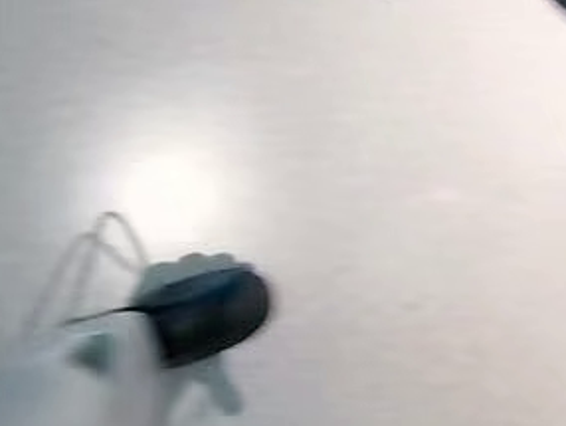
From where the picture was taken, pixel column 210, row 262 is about 59.3 cm away.
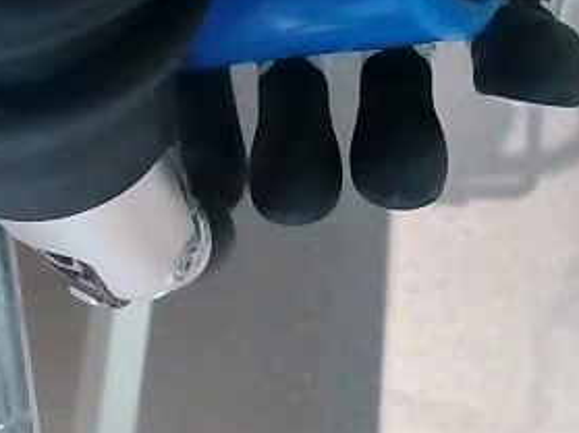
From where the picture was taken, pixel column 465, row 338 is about 53.1 cm away.
